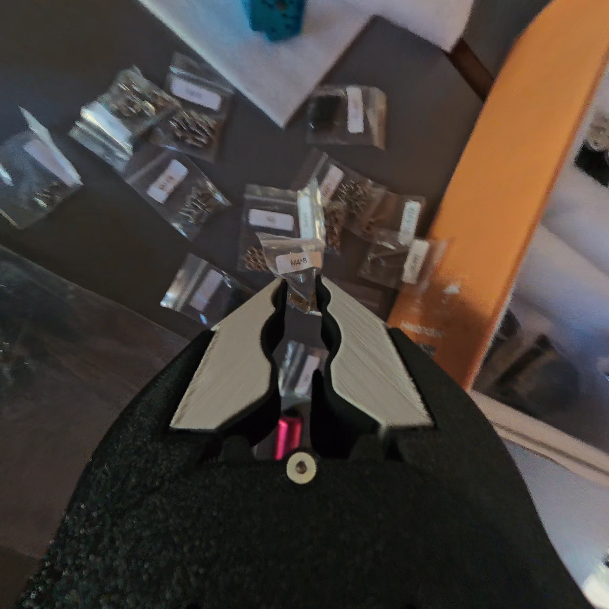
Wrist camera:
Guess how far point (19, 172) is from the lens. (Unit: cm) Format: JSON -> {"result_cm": 15.6}
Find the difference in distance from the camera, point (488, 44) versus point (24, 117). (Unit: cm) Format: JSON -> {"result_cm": 4.6}
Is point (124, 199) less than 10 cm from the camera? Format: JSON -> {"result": false}
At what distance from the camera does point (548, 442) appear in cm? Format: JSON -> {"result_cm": 14.7}
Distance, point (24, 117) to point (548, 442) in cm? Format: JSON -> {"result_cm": 36.6}
